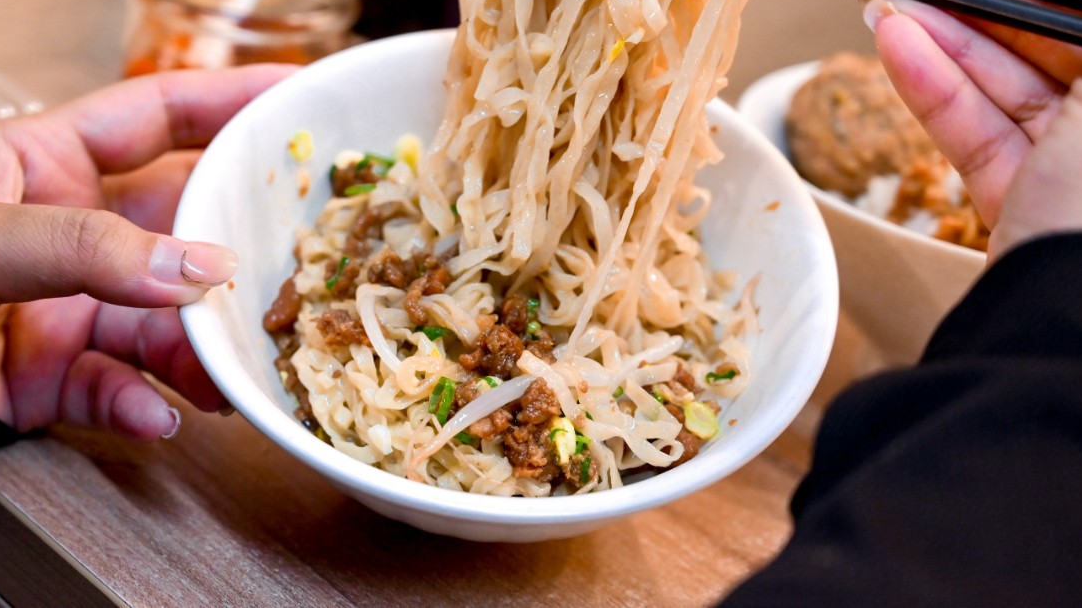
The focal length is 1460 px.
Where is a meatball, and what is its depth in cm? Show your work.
Position in the image: (852, 126)
Opposite edges: (797, 89), (909, 166)
Size in the image = √((909 − 797)² + (166 − 89)²) = 136 px
Actual size ≈ 4.3 cm
Depth = focal length × actual size ÷ size in the image = 1460 × 4.3 ÷ 136 = 46.2 cm
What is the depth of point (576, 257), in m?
0.379
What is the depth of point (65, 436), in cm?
38.5
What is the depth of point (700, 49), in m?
0.354
